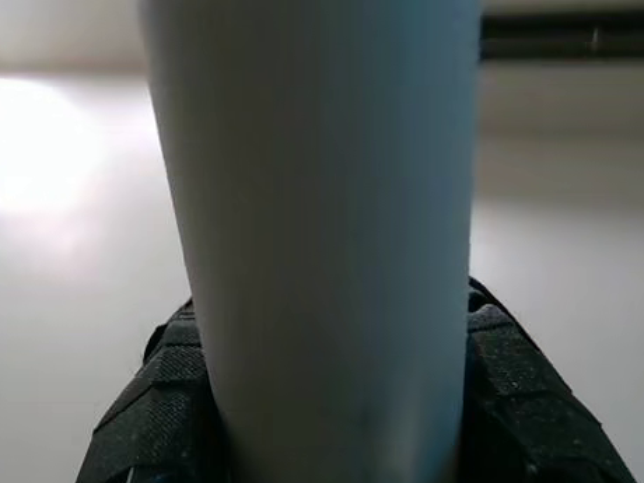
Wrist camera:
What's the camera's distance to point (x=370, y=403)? about 6.1 cm
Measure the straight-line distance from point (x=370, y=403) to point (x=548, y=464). about 1.8 cm
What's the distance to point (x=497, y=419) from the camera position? about 6.3 cm
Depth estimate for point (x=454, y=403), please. about 6.6 cm
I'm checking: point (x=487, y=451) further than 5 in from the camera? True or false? false
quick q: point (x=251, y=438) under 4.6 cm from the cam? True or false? false
